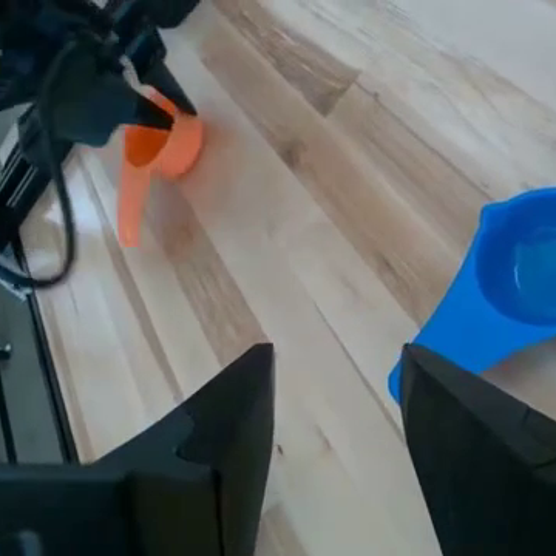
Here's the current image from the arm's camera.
### Teleop check — nudging the hand 0.06 m forward, would it still be short of the light blue cup located at (541, 280)? Yes or no?
yes

### Quick one: lateral offset from the jaws to the light blue cup located at (541, 280)? Give it in meters. Round it.
right by 0.11 m

